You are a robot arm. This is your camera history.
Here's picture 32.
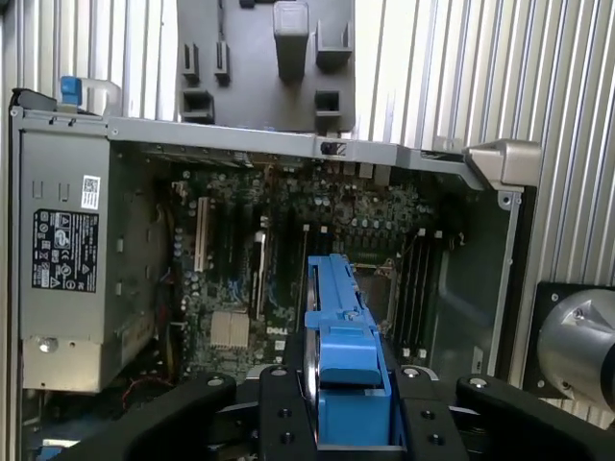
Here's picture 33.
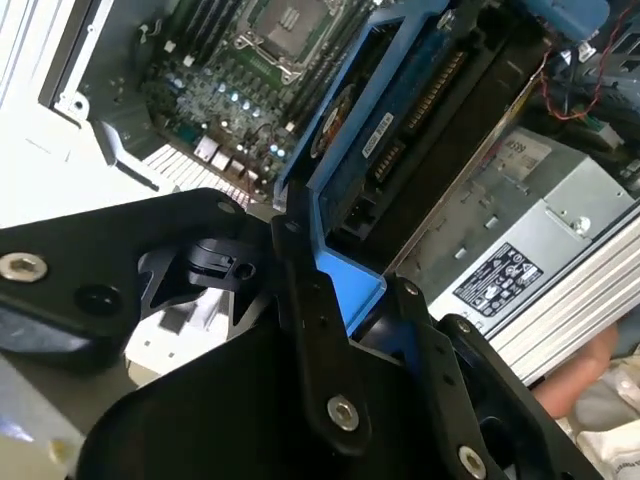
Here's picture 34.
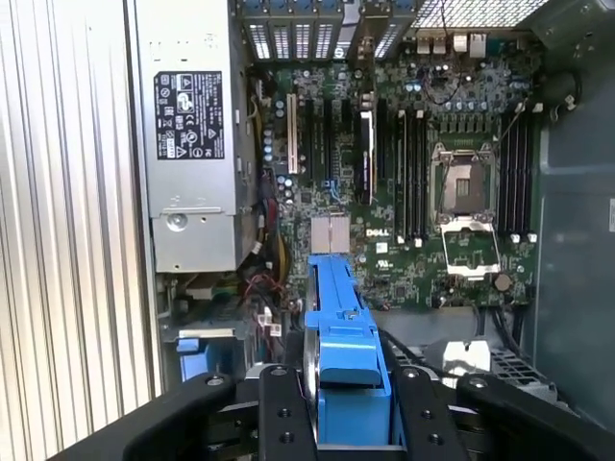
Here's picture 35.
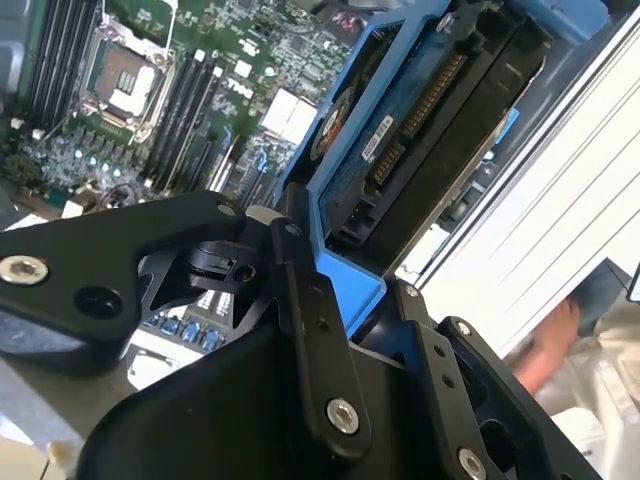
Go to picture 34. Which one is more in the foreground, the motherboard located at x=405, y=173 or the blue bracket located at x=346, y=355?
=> the blue bracket
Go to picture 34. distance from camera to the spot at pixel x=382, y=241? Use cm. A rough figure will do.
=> 44 centimetres
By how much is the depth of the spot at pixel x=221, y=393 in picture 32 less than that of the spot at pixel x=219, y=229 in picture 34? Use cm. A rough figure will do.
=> 18 centimetres
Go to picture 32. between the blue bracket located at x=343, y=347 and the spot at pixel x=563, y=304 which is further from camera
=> the spot at pixel x=563, y=304
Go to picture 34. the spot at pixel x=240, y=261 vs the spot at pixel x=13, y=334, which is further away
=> the spot at pixel x=13, y=334
